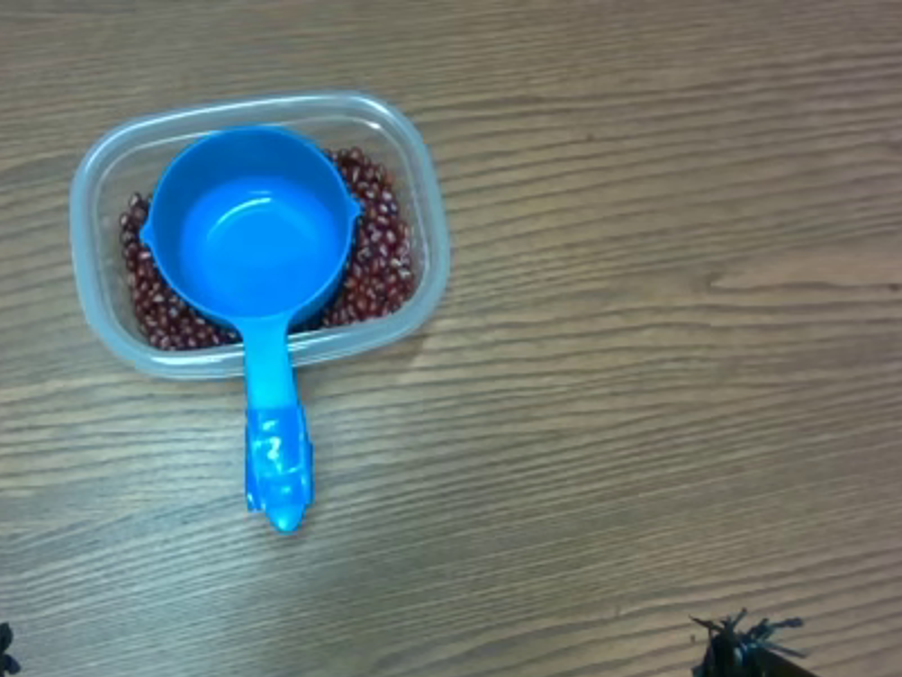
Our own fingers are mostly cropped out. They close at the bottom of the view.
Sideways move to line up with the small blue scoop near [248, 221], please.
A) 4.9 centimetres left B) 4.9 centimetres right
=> A) 4.9 centimetres left
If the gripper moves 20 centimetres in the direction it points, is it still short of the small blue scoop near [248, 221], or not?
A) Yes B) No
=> A) Yes
